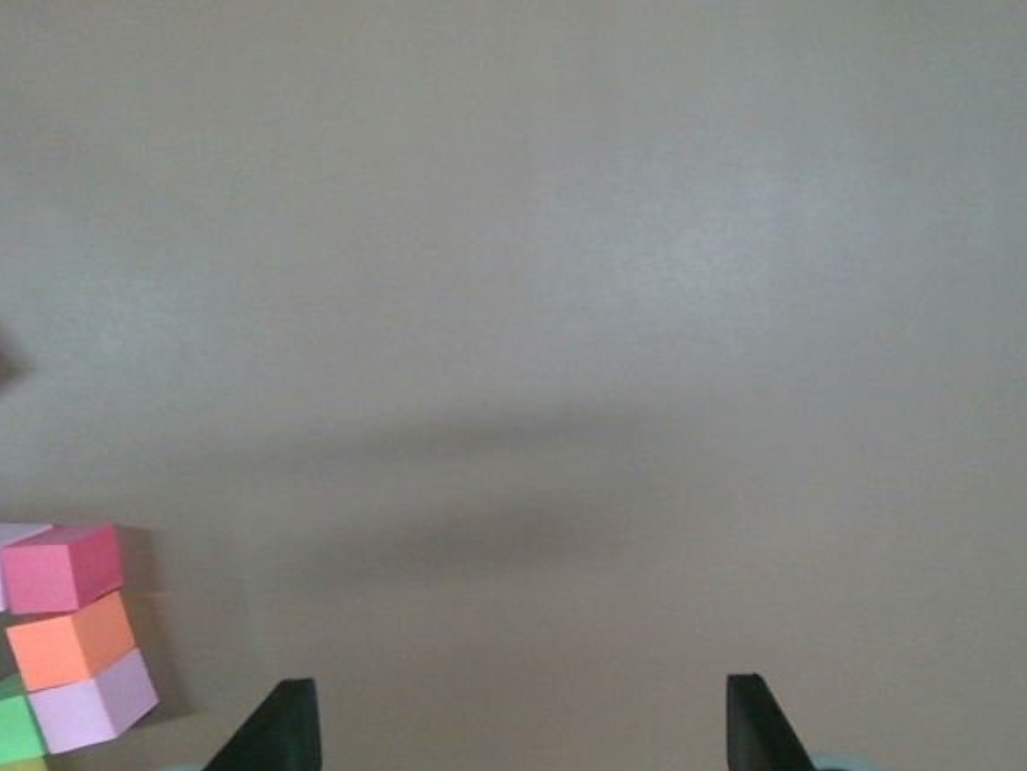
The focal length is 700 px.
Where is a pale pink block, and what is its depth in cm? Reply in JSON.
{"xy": [6, 533], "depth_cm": 62.5}
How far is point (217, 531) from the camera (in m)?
0.636
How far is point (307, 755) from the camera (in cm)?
14.4
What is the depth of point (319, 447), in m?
0.618
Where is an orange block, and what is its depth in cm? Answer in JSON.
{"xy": [61, 649], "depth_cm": 59.5}
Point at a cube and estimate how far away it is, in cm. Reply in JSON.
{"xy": [25, 748], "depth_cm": 61.6}
